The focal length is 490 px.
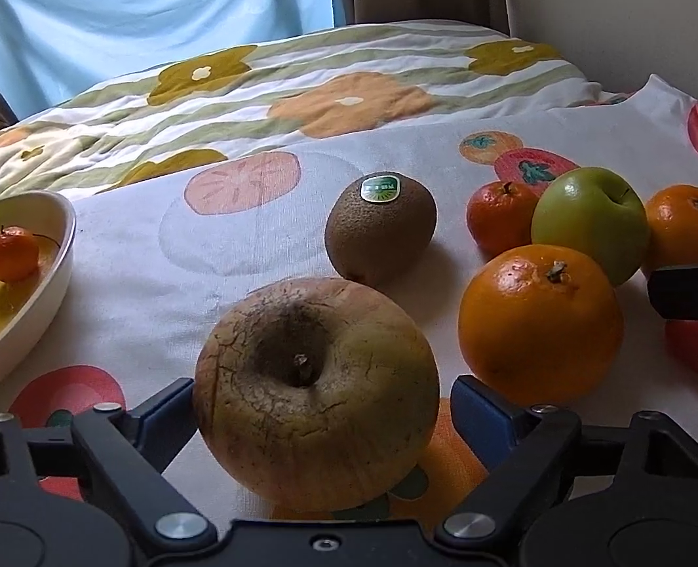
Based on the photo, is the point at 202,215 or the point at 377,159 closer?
the point at 202,215

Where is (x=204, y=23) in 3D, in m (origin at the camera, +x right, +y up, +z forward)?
(-0.446, 0.817, 1.336)

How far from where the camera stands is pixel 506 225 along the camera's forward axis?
218mm

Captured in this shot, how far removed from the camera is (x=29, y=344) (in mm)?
203

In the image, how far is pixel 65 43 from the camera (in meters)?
1.249

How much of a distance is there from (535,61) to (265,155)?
29.03 inches

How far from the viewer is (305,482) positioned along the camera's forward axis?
0.364ft

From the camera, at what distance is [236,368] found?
0.120 meters

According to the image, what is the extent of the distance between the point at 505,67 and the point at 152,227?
2.669ft

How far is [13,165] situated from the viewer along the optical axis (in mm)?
859

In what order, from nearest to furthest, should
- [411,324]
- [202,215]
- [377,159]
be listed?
[411,324], [202,215], [377,159]

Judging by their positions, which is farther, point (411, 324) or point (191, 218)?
point (191, 218)

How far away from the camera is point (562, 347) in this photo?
14.3 centimetres

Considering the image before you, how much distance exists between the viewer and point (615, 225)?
17.1 centimetres

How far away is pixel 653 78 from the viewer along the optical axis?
0.327 metres

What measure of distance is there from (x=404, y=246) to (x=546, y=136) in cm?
17.7

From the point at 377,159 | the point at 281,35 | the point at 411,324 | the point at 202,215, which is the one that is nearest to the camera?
the point at 411,324

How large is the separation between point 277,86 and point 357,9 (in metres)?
0.578

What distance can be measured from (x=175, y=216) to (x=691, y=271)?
0.277 metres

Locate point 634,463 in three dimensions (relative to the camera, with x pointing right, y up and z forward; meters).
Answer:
(0.053, -0.033, 0.074)

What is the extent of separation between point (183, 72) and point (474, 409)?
3.898 ft

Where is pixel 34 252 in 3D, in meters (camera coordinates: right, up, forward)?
(-0.190, 0.018, 0.252)

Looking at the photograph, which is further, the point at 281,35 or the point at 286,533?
the point at 281,35
